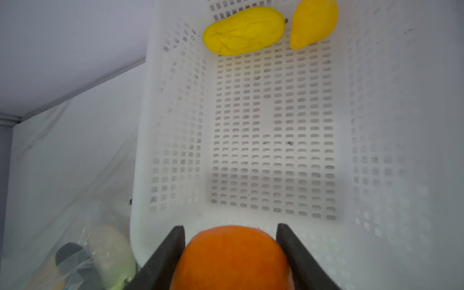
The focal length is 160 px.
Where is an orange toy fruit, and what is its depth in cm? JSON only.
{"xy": [232, 257], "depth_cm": 6.7}
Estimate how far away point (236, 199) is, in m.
0.24
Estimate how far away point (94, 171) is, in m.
0.37
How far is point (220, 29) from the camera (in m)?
0.24
